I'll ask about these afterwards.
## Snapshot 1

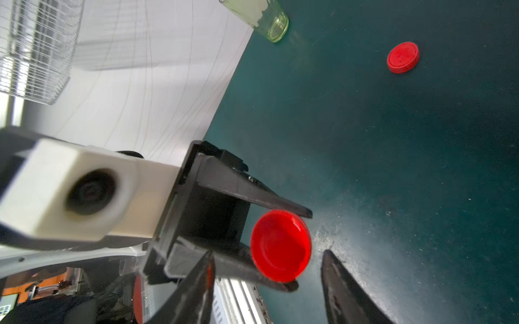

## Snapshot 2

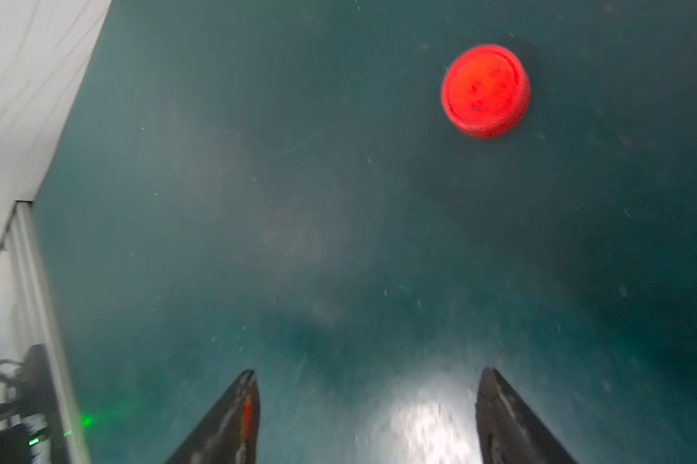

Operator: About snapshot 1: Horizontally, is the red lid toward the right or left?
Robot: Right.
